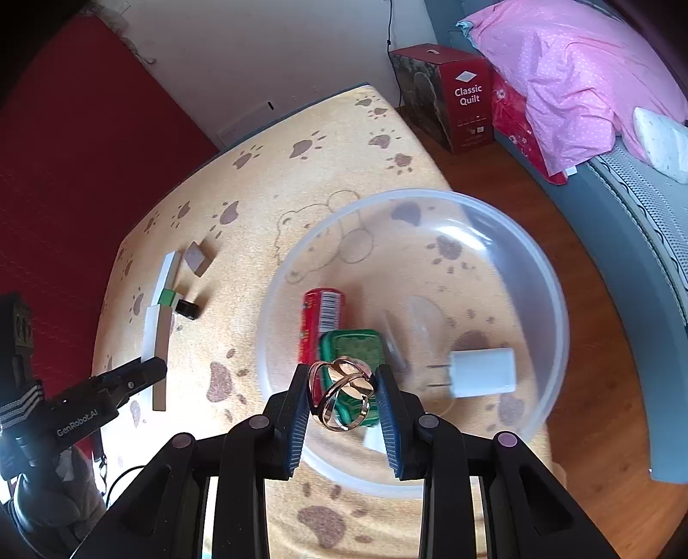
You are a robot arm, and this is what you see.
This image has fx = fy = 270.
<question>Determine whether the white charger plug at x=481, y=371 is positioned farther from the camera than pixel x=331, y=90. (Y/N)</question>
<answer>N</answer>
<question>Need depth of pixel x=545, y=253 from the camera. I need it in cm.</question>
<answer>Approximately 79.7 centimeters</answer>
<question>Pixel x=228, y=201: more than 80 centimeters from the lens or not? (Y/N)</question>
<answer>N</answer>
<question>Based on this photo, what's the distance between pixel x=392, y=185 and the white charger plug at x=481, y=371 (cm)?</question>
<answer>Approximately 20.1 centimeters</answer>
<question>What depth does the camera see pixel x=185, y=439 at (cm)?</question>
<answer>Approximately 6.3 centimeters</answer>
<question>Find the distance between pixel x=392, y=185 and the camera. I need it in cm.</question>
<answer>Approximately 25.5 centimeters</answer>
